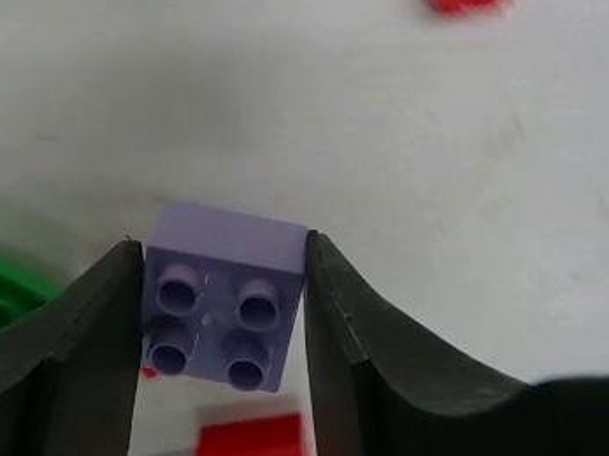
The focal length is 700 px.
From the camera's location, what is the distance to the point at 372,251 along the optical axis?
0.641 feet

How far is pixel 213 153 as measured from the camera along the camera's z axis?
18.5cm

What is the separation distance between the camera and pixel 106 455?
0.339 ft

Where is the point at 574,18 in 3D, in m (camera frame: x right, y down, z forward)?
(0.068, -0.053, 0.175)

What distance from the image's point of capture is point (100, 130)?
0.18 m

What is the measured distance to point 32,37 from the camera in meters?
0.17

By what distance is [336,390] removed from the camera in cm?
8.9

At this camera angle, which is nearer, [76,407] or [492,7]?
[76,407]

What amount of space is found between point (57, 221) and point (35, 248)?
0.034 feet

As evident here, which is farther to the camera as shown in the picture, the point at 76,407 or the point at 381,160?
the point at 381,160

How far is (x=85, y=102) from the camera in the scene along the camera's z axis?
0.18 metres

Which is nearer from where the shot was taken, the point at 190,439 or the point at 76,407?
the point at 76,407

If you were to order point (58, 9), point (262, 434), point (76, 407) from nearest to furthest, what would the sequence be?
point (76, 407), point (58, 9), point (262, 434)

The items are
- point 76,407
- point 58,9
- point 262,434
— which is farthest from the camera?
point 262,434

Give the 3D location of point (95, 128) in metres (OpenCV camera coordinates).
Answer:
(-0.056, -0.027, 0.182)

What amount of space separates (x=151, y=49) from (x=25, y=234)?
2.53 inches

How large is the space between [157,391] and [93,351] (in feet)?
0.39

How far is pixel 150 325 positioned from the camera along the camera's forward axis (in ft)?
0.45

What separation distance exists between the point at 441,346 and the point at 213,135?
0.11 meters

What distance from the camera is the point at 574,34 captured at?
0.18 meters

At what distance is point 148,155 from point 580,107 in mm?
114

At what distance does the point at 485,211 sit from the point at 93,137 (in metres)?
0.11

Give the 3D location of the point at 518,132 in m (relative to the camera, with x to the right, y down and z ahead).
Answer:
(0.056, -0.025, 0.185)
